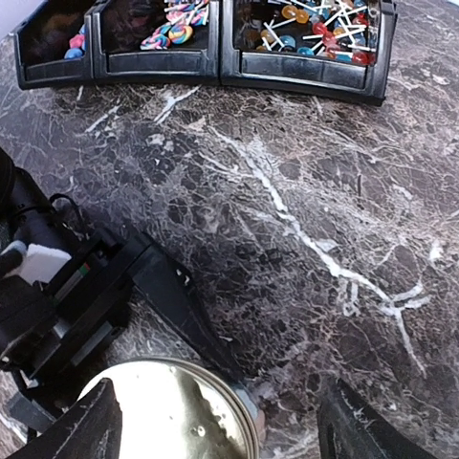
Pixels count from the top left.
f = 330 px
How much do the fingers need to go left or right to get in line with the round gold lid near <182, 413>?
Answer: Left: 1.5 cm
